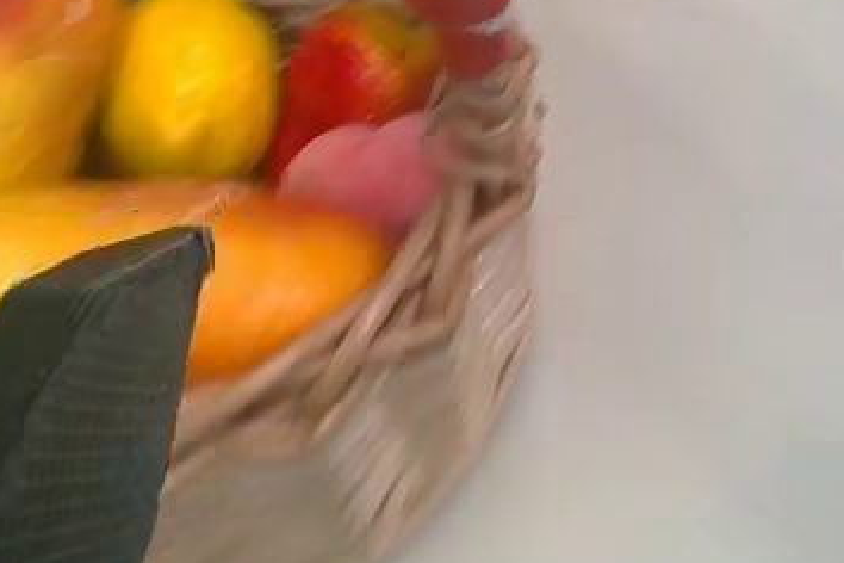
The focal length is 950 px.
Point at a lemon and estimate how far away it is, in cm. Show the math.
Location: (191, 101)
Edge pixels: (114, 75), (278, 81)
Size in pixels = sqrt((278 - 114)^2 + (81 - 75)^2) = 164 px
Real size ≈ 4.5 cm
Depth = focal length * real size / size in pixels = 950 * 4.5 / 164 = 26.1 cm
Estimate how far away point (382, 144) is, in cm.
23.0
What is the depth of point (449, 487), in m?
0.228
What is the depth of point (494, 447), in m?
0.248
